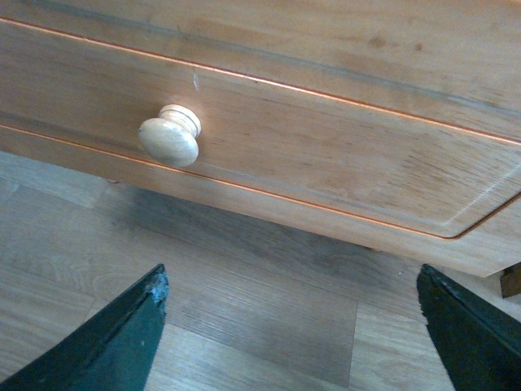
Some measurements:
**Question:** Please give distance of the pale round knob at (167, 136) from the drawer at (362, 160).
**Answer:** 8 cm

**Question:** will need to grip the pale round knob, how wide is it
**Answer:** 3 cm

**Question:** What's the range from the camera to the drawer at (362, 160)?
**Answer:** 14 cm

